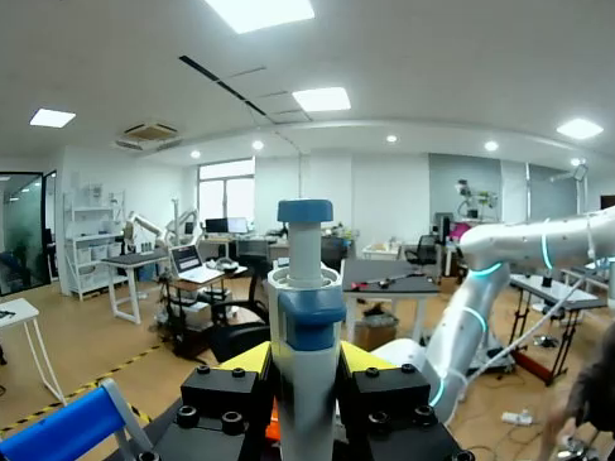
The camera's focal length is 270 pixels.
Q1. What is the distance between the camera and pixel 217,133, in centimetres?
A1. roughly 404.3 cm

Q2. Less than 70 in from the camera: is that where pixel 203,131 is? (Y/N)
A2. N

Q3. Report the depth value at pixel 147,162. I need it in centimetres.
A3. roughly 484.3 cm

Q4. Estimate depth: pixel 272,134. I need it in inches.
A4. roughly 159.6 in

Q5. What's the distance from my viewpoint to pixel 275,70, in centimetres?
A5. roughly 222.8 cm

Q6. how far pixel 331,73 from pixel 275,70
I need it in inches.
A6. roughly 21.3 in

